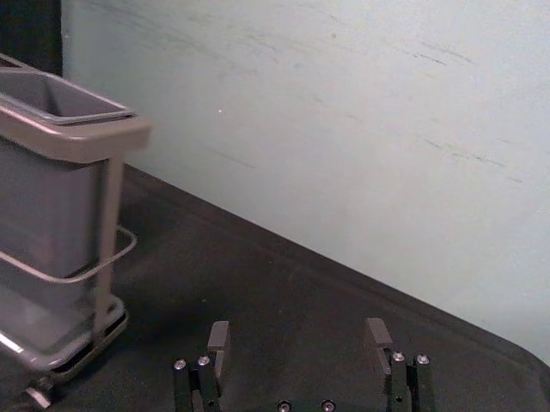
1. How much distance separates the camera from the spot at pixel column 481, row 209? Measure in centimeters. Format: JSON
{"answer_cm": 64}
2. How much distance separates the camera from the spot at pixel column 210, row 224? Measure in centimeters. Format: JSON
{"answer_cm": 41}
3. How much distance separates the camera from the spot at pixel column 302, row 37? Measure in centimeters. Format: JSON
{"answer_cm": 62}
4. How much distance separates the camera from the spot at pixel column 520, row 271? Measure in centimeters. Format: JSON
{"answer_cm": 66}
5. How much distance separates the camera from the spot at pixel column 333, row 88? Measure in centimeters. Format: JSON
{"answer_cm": 64}
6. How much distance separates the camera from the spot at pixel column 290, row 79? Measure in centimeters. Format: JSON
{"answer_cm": 66}
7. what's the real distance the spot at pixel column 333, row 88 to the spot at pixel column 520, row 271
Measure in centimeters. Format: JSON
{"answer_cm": 51}
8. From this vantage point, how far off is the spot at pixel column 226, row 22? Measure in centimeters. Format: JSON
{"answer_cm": 65}
